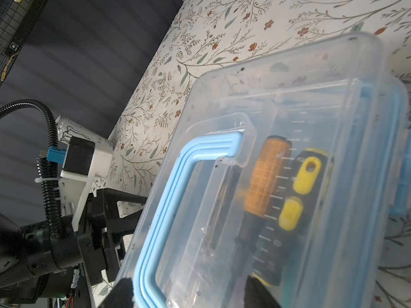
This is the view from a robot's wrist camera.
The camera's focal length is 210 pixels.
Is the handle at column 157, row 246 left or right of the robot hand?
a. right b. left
b.

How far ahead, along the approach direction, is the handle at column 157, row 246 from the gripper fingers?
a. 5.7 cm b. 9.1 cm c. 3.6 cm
a.

